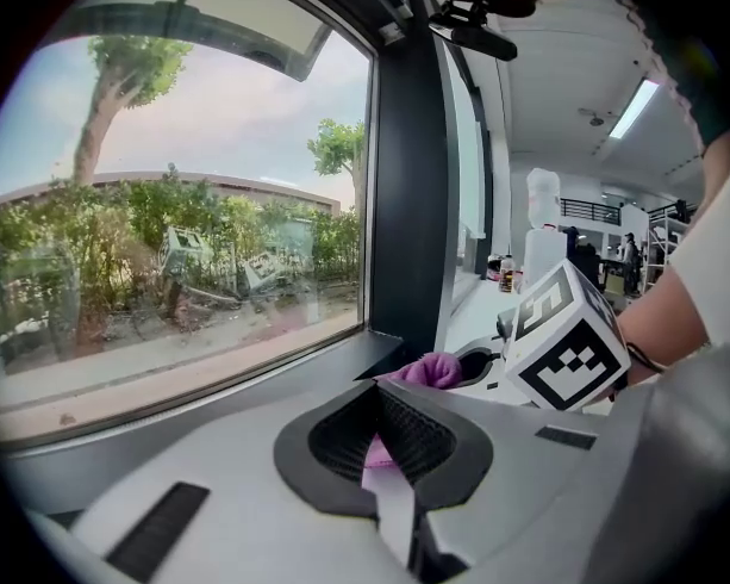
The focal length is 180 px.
(1) How far does the surface at (287, 371) lie from the point of view of this shot?
(A) 0.18 m
(B) 0.27 m
Solution: (A)
(2) What's the spatial distance between the surface at (498, 296) and the surface at (287, 371)?
(A) 0.28 m
(B) 1.05 m
(C) 0.54 m
Solution: (B)
(3) How far is the surface at (359, 150) located from the surface at (274, 196)?
(A) 0.08 m
(B) 0.17 m
(C) 0.73 m
(D) 0.35 m
Solution: (B)
